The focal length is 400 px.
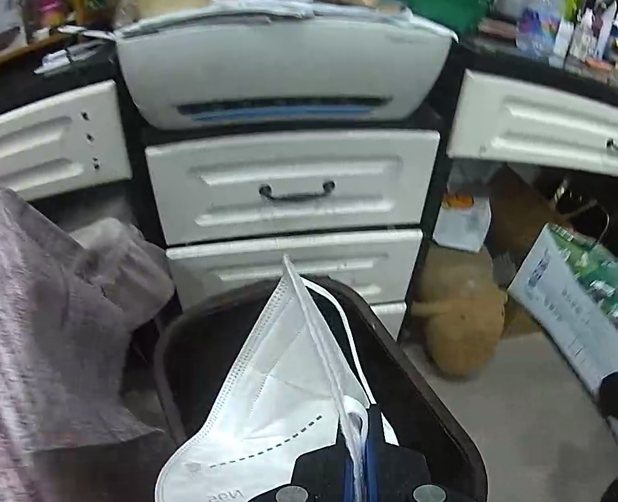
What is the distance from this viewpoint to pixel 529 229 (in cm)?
87.9

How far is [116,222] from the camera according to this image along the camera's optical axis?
58.2 cm

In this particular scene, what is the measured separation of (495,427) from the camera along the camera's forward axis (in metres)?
0.800

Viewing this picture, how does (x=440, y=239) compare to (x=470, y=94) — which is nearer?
(x=470, y=94)

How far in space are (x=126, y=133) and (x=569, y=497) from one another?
1.105 meters

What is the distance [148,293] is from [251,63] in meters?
0.390

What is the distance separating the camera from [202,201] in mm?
587

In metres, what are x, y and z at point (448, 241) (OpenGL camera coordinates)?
(0.315, 0.026, -0.880)

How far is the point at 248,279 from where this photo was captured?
67.9cm

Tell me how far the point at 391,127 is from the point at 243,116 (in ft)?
0.690

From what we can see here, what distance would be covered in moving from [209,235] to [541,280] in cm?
53.1

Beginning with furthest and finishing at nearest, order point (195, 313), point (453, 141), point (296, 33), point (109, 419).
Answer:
point (453, 141), point (296, 33), point (195, 313), point (109, 419)

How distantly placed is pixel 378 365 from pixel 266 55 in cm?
36.3

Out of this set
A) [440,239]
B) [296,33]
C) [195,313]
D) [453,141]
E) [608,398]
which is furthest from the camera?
[440,239]

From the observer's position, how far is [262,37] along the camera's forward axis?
1.349 feet

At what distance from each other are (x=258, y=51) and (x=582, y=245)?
1.306 feet

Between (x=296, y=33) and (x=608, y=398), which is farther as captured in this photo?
(x=296, y=33)

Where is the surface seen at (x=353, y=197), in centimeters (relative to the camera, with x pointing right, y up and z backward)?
(6.7, 8.4, -62.3)

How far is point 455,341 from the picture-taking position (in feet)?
2.690

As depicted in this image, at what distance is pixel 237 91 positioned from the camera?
0.466 metres

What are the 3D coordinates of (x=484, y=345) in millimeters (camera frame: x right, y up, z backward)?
(396, -207, -828)

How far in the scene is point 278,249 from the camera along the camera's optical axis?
0.649 m

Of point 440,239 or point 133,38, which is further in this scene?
point 440,239
